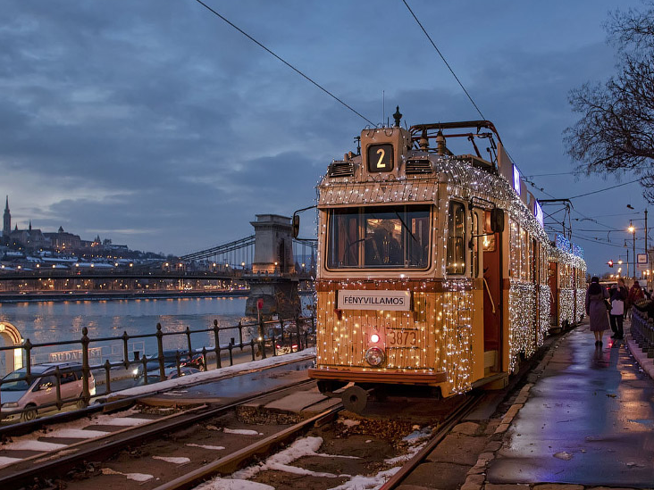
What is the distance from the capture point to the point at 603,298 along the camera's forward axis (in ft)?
55.0

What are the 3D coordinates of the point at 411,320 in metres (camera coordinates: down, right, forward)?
(0.86, 0.96, 7.75)

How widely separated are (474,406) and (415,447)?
2049mm

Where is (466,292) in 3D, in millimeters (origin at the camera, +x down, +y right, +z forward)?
(577, 1702, 8315)

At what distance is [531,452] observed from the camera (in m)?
6.29

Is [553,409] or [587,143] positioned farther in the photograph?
[587,143]

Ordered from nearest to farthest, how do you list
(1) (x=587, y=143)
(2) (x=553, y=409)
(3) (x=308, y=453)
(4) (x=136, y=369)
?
1. (3) (x=308, y=453)
2. (2) (x=553, y=409)
3. (1) (x=587, y=143)
4. (4) (x=136, y=369)

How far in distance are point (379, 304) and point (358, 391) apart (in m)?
1.01

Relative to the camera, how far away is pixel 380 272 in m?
7.94

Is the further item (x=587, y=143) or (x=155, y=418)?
(x=587, y=143)

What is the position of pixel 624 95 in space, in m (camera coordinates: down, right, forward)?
(-3.60, 7.14, 16.52)

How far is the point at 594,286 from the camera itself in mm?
15964

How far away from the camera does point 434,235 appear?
7.82 m

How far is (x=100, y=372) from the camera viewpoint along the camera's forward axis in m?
35.4

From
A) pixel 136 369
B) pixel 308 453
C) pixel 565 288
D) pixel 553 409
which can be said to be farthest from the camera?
pixel 136 369

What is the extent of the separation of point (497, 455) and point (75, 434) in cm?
487

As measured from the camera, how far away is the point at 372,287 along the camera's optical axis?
789 cm

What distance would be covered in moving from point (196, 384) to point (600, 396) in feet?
21.4

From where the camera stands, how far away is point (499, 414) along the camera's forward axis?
8.85 metres

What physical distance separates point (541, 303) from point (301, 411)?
7.32m

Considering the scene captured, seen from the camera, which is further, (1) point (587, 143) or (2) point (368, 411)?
(1) point (587, 143)

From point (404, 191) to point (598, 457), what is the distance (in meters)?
3.49

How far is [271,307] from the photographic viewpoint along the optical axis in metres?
78.0
